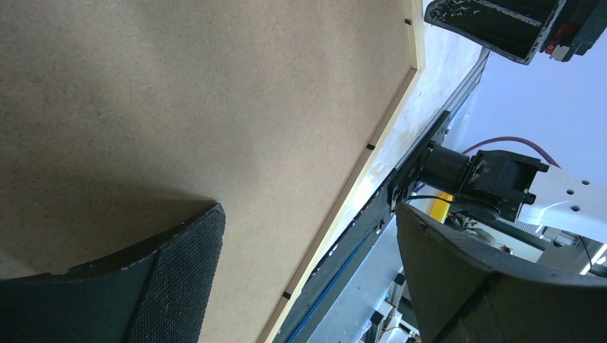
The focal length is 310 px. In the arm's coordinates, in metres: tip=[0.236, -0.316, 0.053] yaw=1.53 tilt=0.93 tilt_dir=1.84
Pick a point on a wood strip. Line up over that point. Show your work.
Wood strip: at (367, 157)
Where the gripper would land: (254, 182)
Gap right in the image ≈ 0.123 m
Gap up in the image ≈ -0.044 m (measured in the arm's xy plane; from this camera angle, the point appears above the landing spot)
Image right, in the arm's axes = (cos(yaw), sin(yaw)) = (cos(1.53), sin(1.53)) = (0.041, 0.999)
Image up, in the arm's axes = (-sin(yaw), cos(yaw)) = (-0.999, 0.041)
Move = gap right × image right + gap up × image up = 0.123 × (0.041, 0.999) + (-0.044) × (-0.999, 0.041) = (0.049, 0.121) m
Goal = tip + move = (0.236, -0.316) + (0.049, 0.121) = (0.285, -0.195) m
Length of the move = √(0.049² + 0.121²) = 0.131 m
Lined up already (within 0.02 m)? 0.131 ≥ 0.02, so no
